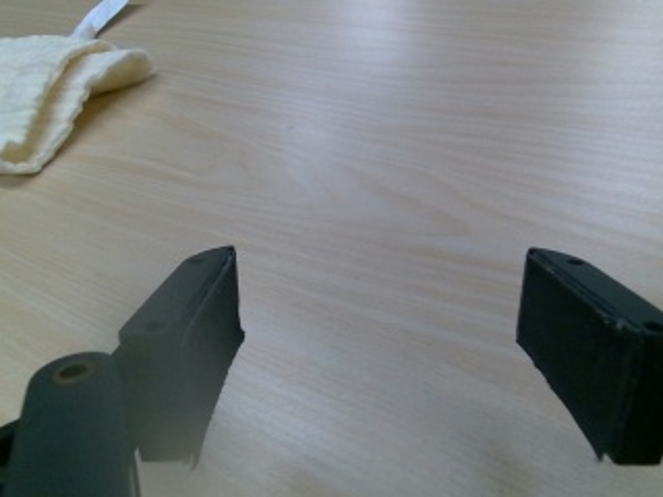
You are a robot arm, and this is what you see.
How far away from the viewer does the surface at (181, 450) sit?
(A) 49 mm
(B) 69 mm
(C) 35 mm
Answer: (B)
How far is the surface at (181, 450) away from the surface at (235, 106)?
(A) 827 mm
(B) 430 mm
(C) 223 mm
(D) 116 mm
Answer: (C)
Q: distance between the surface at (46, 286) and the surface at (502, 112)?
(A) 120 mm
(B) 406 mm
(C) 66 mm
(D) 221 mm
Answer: (D)
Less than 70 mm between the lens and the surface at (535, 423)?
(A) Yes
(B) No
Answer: (B)
